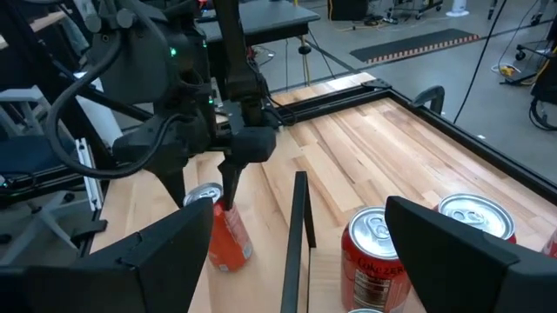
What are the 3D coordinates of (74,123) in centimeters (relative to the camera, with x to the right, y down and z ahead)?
(-41.6, -7.0, 57.7)

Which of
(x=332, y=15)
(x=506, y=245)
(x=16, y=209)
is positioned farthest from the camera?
(x=332, y=15)

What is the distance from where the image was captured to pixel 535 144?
5.614ft

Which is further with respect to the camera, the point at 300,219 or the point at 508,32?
the point at 508,32

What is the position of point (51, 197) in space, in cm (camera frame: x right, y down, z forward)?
(-134.2, 24.0, 167.1)

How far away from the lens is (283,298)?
0.193 m

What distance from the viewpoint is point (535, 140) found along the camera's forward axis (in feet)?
5.706

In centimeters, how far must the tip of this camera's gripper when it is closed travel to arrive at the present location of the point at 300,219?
14.1

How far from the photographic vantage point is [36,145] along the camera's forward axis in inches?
55.62

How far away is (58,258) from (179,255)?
185.4 centimetres

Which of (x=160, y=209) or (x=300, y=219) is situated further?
(x=160, y=209)

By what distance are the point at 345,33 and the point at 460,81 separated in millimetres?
2088

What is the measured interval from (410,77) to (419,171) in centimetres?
253.3

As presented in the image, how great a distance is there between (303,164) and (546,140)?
6.510ft

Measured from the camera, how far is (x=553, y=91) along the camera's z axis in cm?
190.2

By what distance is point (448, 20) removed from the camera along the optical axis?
3.945 metres

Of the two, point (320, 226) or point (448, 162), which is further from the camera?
point (448, 162)

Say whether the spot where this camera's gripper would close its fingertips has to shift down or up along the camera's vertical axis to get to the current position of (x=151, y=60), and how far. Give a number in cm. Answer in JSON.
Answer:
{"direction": "up", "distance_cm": 9.3}

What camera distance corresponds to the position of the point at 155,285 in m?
0.066

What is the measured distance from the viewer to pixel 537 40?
279.3cm

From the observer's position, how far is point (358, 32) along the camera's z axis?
160.16 inches

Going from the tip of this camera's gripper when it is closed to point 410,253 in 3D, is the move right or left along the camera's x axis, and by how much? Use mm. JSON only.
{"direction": "right", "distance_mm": 33}

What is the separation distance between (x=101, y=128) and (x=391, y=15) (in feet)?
15.659

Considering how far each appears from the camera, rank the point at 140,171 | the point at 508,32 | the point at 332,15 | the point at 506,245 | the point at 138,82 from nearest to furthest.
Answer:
the point at 506,245, the point at 138,82, the point at 140,171, the point at 508,32, the point at 332,15

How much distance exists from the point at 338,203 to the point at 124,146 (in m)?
0.339

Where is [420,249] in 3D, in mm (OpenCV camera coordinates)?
(43, 27, 84)

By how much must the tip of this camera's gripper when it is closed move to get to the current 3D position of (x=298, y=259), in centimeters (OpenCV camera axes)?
(0.7, 5.9, 10.5)
